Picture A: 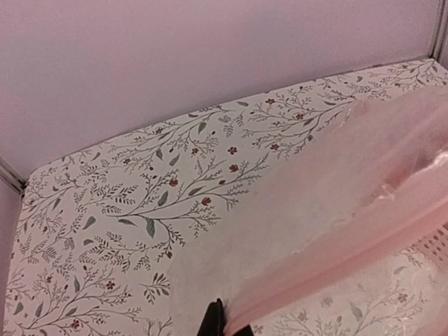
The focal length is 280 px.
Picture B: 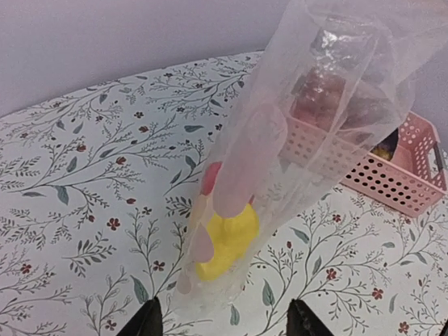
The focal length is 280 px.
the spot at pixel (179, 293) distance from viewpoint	272 mm
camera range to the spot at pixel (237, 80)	571 mm
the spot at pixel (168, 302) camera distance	265 mm
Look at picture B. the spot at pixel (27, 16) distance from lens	333 mm
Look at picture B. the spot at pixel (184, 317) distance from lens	256 mm
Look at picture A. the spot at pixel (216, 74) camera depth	535 mm
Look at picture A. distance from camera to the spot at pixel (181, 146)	518 mm
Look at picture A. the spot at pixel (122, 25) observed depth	414 mm
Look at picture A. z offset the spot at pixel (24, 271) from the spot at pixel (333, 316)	122 mm
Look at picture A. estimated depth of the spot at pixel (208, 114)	559 mm
